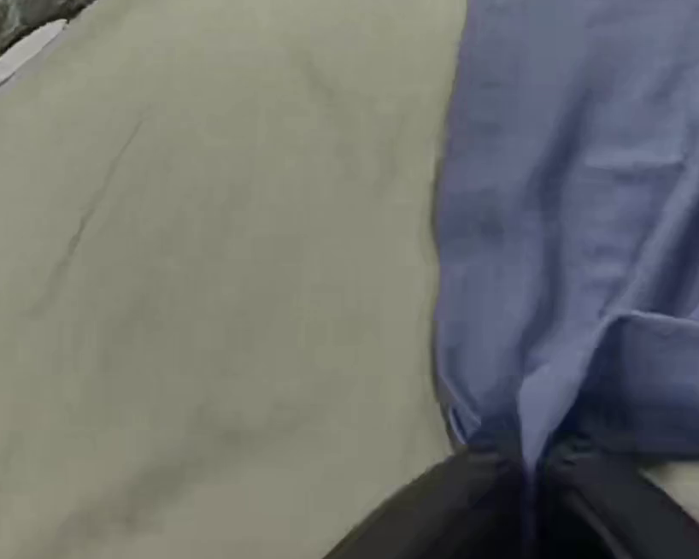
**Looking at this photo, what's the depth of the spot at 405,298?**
0.164 m

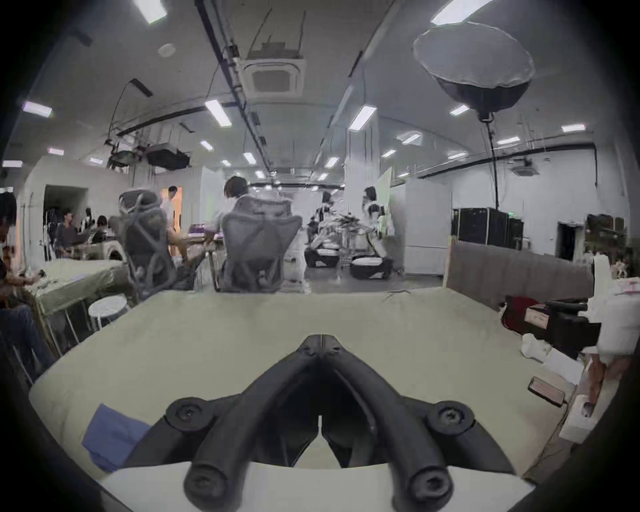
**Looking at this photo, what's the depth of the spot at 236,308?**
0.853 m

